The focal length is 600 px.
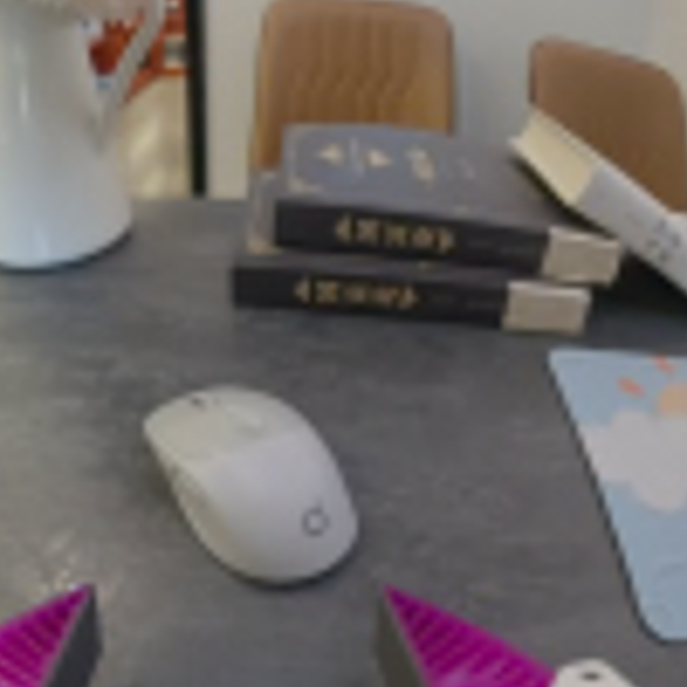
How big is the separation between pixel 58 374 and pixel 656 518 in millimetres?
328

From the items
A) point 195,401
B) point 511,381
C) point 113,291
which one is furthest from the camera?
point 113,291

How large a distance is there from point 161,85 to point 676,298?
14.939 feet

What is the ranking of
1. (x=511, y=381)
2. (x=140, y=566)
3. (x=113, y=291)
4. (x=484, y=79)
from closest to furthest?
(x=140, y=566) → (x=511, y=381) → (x=113, y=291) → (x=484, y=79)

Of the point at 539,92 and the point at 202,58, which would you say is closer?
the point at 539,92

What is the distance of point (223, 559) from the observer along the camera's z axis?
8.84 inches

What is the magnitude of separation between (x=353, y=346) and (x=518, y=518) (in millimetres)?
142

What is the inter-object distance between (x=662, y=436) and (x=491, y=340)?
12.7cm

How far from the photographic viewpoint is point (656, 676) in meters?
0.197

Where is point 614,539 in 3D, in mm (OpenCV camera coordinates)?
(134, 90, 256)

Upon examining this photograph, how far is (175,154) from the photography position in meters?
3.202

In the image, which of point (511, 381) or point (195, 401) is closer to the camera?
point (195, 401)

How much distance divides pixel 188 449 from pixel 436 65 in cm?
114.7

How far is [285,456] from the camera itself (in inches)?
8.88

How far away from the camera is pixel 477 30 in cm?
124.0

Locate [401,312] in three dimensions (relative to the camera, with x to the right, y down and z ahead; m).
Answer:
(0.037, -0.020, 0.378)

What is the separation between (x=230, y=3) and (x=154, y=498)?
4.147 feet

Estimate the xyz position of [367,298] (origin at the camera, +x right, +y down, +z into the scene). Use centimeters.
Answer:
(1.5, -2.8, 37.2)

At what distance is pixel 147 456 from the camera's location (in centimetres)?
26.5

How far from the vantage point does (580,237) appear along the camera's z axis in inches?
14.80

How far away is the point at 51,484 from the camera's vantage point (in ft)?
0.798

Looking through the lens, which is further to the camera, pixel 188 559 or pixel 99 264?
pixel 99 264

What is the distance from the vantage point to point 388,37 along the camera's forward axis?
113.4 cm
